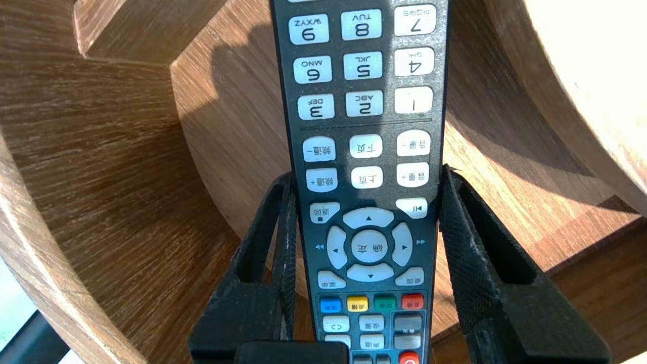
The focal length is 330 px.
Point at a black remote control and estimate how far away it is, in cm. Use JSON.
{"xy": [366, 101], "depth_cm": 8.7}
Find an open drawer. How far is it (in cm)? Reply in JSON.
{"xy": [227, 132], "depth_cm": 18.8}
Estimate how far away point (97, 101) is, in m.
0.133
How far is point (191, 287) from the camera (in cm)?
15.4
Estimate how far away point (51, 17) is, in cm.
11.1
